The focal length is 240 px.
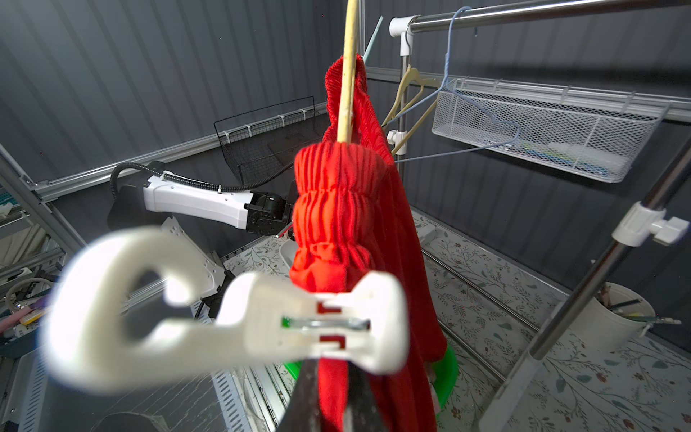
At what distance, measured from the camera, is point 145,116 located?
637mm

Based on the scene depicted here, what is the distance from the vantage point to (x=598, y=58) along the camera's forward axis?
0.480 m

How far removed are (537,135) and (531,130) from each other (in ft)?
0.055

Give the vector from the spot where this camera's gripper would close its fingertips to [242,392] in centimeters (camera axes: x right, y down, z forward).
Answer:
(-21.2, 33.3, 45.6)

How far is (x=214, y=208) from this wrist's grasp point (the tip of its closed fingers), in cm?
41.7

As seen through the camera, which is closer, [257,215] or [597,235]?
[257,215]

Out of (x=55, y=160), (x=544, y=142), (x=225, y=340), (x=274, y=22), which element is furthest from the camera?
(x=274, y=22)

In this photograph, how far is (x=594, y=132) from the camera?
1.459ft

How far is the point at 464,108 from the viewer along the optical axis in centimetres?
61.5

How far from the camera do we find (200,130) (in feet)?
2.387

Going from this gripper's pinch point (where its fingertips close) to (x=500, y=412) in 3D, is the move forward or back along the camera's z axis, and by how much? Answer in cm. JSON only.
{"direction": "forward", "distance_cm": 35.0}

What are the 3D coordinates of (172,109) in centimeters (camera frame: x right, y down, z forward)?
(-44.7, -26.4, 66.4)

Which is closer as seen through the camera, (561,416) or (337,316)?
(337,316)

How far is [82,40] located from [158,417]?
2.563 ft

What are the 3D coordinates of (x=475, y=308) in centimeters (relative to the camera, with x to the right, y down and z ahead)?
(37.7, 24.0, 64.4)

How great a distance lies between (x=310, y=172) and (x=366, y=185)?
0.024m

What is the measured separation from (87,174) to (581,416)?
1196 mm

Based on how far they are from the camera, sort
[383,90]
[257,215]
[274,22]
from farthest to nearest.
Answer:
[383,90] > [274,22] > [257,215]

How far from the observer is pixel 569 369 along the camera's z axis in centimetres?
52.0

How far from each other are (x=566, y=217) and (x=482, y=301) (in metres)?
0.292

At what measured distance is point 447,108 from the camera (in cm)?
64.8

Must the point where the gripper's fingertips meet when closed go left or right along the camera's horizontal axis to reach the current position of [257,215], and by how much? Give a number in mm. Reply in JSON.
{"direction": "left", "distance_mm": 145}

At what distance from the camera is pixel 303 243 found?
0.320 ft

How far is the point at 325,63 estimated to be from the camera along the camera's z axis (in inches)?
35.10

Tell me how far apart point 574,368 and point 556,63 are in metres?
0.618

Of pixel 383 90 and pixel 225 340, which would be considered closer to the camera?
pixel 225 340

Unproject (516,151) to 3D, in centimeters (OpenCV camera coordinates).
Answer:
(41.6, -12.9, 55.2)
